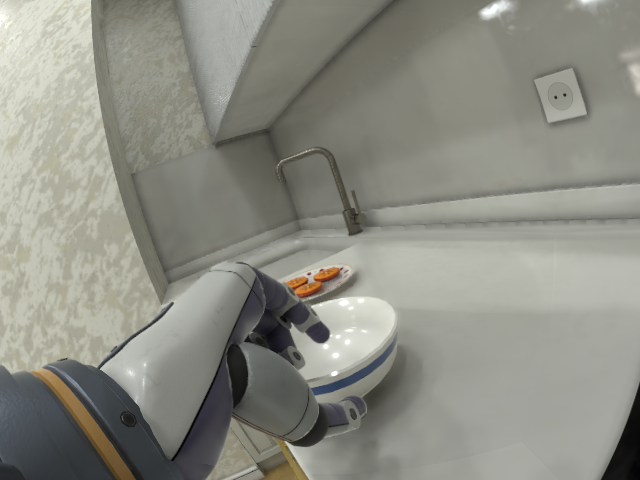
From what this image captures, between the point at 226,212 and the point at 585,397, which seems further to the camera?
the point at 226,212

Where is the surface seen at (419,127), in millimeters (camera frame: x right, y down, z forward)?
(252, -285, 692)

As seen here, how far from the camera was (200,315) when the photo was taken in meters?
0.092

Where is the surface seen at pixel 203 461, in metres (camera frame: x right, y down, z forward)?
(-0.031, 0.059, 0.060)

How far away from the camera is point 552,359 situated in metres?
0.182

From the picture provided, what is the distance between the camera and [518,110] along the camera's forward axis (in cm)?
44.8

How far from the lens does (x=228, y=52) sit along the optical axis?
0.751 meters

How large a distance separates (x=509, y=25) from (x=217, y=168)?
1365 mm

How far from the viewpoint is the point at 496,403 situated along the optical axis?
17.3cm

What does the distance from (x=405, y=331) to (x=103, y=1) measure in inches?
86.97

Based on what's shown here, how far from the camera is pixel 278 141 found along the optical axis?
4.863ft

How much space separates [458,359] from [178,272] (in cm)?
136.5

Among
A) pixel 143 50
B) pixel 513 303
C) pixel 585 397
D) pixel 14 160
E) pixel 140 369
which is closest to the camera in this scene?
pixel 140 369

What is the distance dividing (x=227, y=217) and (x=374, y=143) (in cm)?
88.0

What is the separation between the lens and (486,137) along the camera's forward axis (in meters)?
0.539

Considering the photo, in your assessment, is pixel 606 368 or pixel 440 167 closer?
pixel 606 368

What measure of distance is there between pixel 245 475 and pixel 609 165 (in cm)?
159.0

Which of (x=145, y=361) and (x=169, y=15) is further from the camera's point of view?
(x=169, y=15)

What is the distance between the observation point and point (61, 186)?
744mm

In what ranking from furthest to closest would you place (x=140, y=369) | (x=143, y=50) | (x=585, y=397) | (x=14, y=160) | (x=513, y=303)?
1. (x=143, y=50)
2. (x=14, y=160)
3. (x=513, y=303)
4. (x=585, y=397)
5. (x=140, y=369)

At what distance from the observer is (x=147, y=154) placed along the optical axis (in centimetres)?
127.1

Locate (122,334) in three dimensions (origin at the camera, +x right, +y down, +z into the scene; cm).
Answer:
(-68.8, 32.9, 84.7)

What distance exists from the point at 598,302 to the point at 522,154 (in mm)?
378
